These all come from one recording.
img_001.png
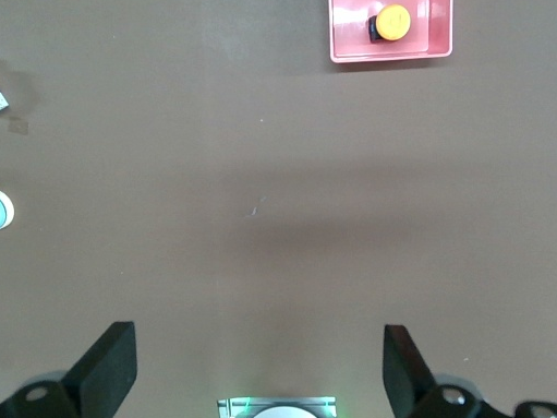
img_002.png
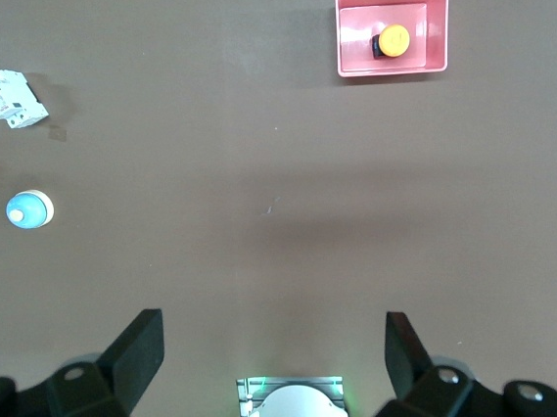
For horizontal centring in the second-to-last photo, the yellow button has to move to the left.
